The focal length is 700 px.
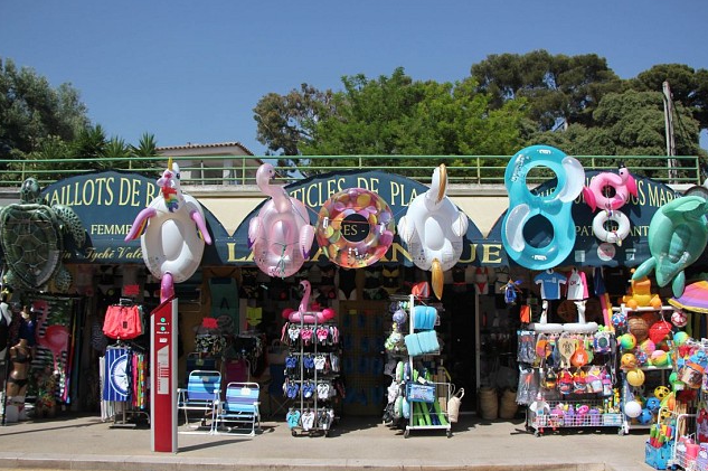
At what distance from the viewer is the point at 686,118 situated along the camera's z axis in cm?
3875

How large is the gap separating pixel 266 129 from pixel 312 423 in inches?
1638

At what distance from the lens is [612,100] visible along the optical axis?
132 feet

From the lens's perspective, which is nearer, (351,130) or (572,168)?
(572,168)

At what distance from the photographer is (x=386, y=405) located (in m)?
14.1

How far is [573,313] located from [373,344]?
4.12 metres

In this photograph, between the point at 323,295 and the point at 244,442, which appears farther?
the point at 323,295

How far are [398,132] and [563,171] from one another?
19578 millimetres

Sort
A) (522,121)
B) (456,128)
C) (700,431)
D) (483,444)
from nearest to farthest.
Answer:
1. (700,431)
2. (483,444)
3. (456,128)
4. (522,121)

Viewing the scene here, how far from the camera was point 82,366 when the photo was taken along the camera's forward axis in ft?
49.2

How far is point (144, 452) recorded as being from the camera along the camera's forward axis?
10961mm

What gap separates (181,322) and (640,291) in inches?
362

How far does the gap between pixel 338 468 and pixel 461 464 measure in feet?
5.95

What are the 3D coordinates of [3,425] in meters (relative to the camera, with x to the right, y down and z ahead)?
(-6.58, 3.57, 13.22)

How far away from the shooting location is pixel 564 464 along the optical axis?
409 inches

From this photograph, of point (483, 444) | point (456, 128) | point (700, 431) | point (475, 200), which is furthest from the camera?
point (456, 128)

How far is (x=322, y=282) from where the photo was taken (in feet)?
47.7

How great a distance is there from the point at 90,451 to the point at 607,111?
36427 mm

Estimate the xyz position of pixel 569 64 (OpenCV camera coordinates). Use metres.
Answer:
(15.76, -12.50, 51.37)

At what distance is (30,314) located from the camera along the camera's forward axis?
13762 mm

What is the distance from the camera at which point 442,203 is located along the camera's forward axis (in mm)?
12625

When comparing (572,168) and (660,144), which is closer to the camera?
(572,168)

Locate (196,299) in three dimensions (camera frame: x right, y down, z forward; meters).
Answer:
(-3.25, 1.31, 14.48)
